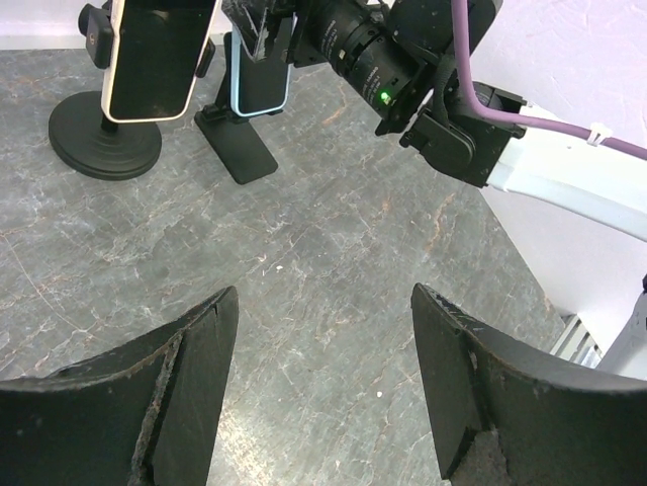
Let me know the depth of the pale case located at <151, 56>.
=> approximately 312 millimeters
Please estimate how far the pale case located at <151, 56> lies from the black folding phone stand located at <238, 147>.
=> approximately 222 millimeters
What is the distance between the round-based stand located at <101, 137> and the spot at pixel <148, 341>, measured point to point?
=> approximately 415 millimeters
Find the depth of the black folding phone stand located at <238, 147>.
=> approximately 532 millimeters
